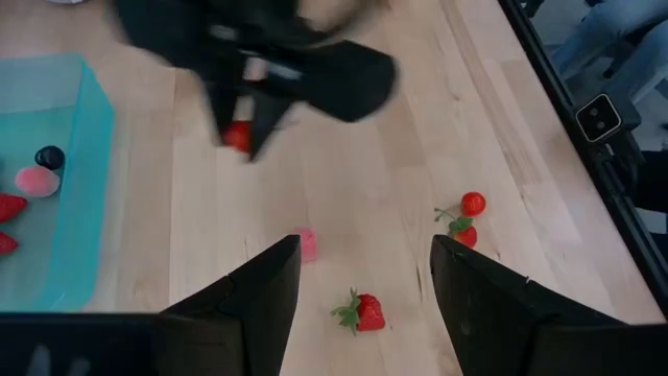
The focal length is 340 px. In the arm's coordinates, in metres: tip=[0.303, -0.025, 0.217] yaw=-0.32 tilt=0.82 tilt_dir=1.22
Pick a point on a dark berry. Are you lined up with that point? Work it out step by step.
Dark berry: at (49, 158)
Where the gripper would land if it went straight down: (341, 322)
Gap right in the picture ≈ -0.304 m
Gap up in the picture ≈ 0.157 m
Picture right, in the arm's axes = (cos(yaw), sin(yaw)) = (cos(-0.32), sin(-0.32)) = (0.949, -0.315)
Picture up, in the arm's axes = (-sin(yaw), cos(yaw)) = (0.315, 0.949)
Move = gap right × picture right + gap up × picture up = -0.304 × (0.949, -0.315) + 0.157 × (0.315, 0.949) = (-0.239, 0.245) m
Goal = tip + move = (0.303, -0.025) + (-0.239, 0.245) = (0.064, 0.220) m
Length of the move = √((-0.239)² + 0.245²) = 0.342 m
Lined up (within 0.02 m)? 0.342 ≥ 0.02, so no
